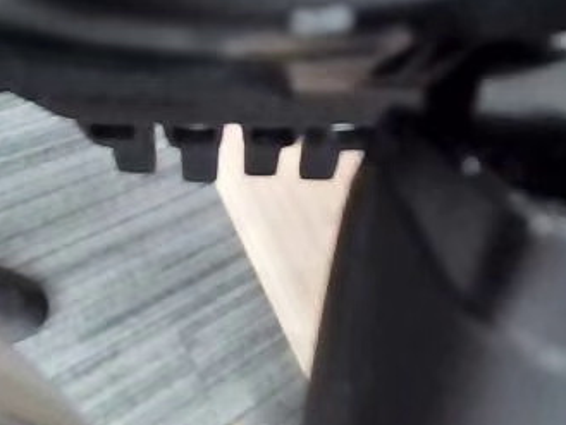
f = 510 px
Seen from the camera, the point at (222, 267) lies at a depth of 61 cm.
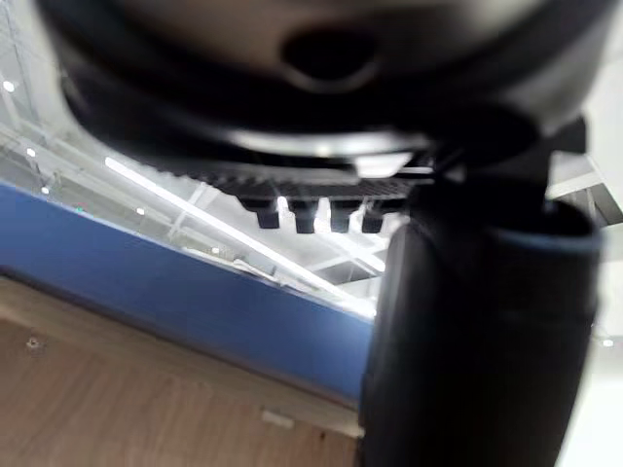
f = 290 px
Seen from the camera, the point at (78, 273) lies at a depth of 12 cm.
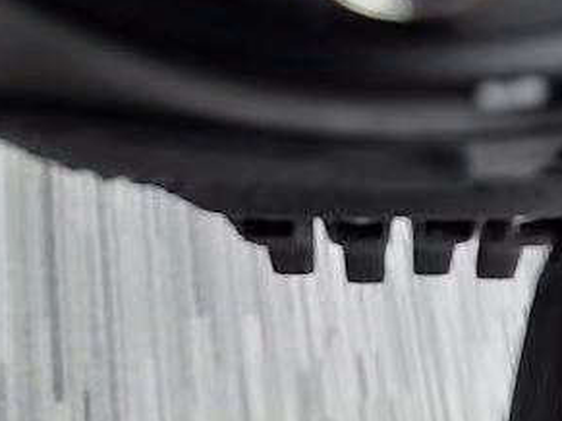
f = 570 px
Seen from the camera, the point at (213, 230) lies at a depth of 94 cm.
